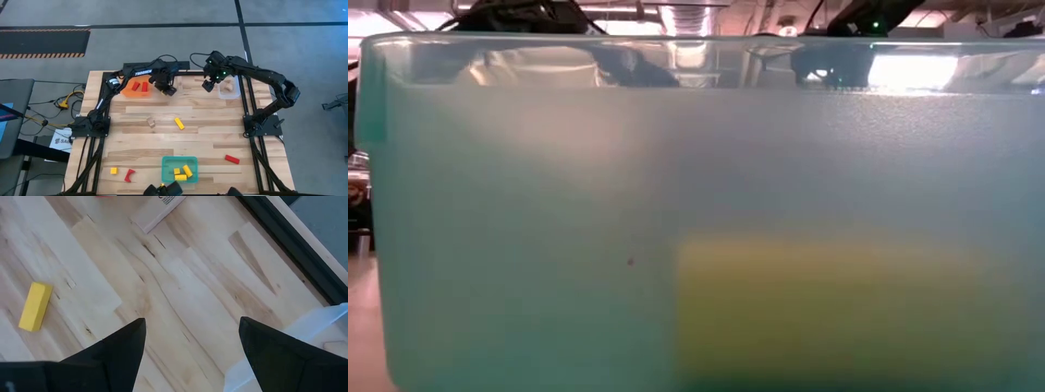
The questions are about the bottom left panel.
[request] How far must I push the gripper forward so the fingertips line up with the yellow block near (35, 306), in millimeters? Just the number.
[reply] 151
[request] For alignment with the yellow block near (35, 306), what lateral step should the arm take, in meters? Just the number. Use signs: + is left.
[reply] 0.228
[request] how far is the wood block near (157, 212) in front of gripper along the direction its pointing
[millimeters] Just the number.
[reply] 187
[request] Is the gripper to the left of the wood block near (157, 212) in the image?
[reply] No
